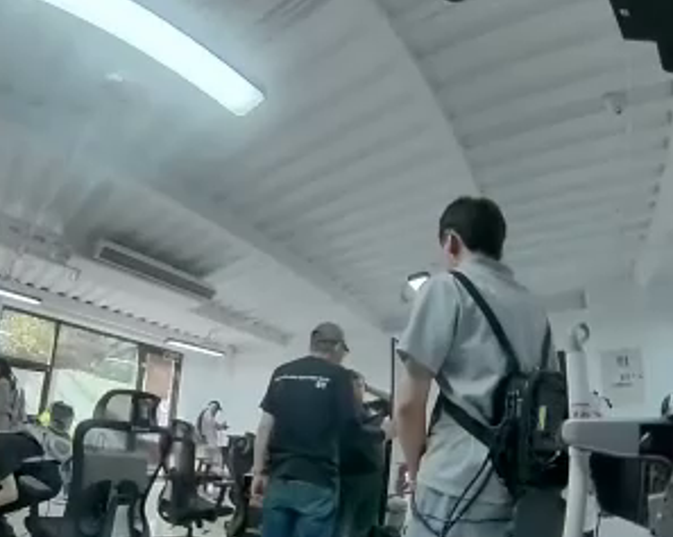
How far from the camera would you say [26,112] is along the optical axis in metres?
1.704

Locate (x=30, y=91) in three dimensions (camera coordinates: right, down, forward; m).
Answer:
(-1.807, -1.356, 1.678)

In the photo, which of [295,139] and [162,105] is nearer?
[162,105]

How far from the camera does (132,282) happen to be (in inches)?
140.74

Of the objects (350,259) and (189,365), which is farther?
(189,365)

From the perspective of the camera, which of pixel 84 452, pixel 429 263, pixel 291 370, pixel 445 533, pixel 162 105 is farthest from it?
pixel 429 263

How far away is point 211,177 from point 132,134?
0.724 m

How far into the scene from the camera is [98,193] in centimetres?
267.3

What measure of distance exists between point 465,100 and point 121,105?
7.110 feet

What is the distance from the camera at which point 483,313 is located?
881mm

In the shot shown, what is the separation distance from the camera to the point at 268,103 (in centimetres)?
223.8

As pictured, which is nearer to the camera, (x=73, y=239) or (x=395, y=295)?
(x=73, y=239)

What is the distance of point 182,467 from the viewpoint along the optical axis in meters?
2.219

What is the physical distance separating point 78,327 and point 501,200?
510.0 cm

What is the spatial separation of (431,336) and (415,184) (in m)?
2.323

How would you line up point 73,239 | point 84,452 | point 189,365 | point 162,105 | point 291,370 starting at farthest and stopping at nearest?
point 189,365
point 73,239
point 162,105
point 291,370
point 84,452

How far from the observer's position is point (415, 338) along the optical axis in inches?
35.28

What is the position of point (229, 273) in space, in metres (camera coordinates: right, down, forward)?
(-1.276, 0.019, 4.138)

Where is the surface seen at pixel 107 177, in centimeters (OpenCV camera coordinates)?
(-182.0, -88.9, 253.2)

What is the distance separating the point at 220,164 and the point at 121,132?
0.783 meters

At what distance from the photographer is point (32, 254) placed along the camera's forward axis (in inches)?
110.24

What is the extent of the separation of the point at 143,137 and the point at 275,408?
2117mm

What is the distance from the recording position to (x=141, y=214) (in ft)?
9.879
